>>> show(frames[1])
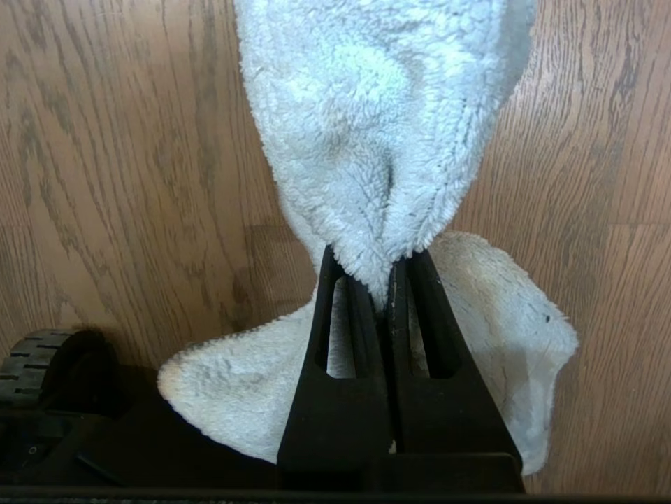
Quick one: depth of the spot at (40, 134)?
468 millimeters.
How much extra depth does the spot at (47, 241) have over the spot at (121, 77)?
70 millimeters.
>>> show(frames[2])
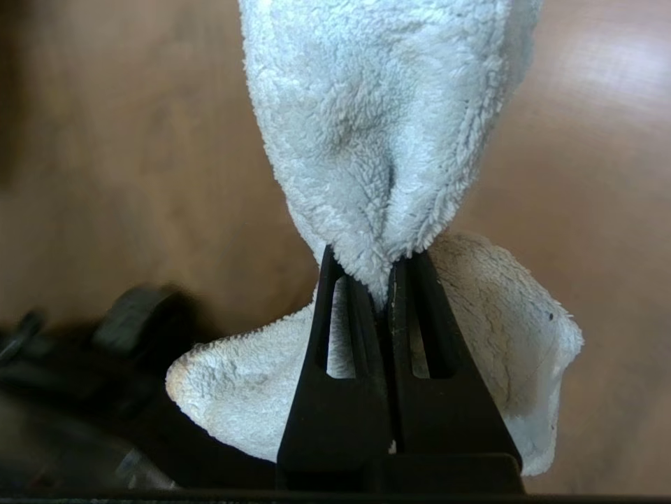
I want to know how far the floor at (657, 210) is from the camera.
402 millimeters.
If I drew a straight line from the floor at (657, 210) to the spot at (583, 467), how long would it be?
353 millimeters.
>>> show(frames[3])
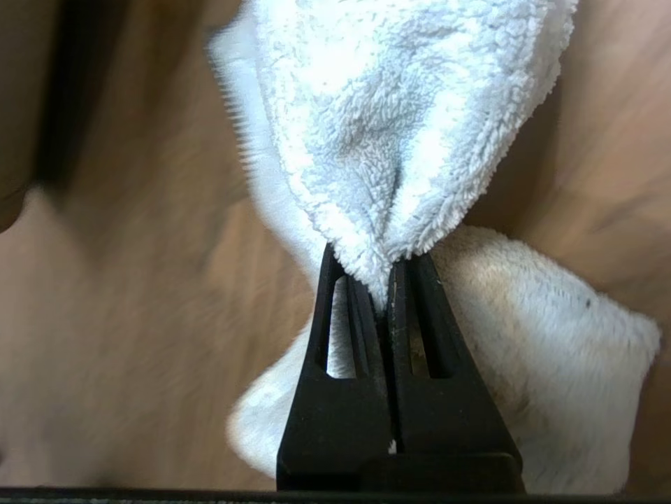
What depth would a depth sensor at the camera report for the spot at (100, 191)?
235 millimeters.
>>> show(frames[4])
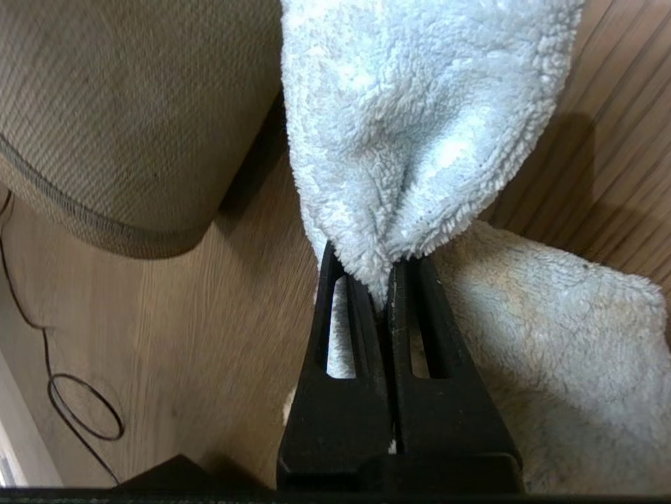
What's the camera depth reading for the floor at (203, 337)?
391 millimeters.
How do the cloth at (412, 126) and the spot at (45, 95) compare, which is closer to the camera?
The cloth at (412, 126).
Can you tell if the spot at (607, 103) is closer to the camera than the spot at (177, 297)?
Yep.
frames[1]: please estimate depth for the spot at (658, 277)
498 millimeters.
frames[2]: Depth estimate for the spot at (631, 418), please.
513 millimeters.
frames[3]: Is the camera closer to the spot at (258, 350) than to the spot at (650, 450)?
Nope.
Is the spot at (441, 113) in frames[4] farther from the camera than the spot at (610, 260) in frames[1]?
Nope.
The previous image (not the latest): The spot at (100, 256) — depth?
254 millimeters.
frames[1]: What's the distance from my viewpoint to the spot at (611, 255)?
487 millimeters.
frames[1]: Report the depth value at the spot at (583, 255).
487 millimeters.
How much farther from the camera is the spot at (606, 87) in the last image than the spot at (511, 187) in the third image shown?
35 millimeters.
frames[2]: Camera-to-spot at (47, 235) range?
627 millimeters.
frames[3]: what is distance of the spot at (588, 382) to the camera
119 millimeters.
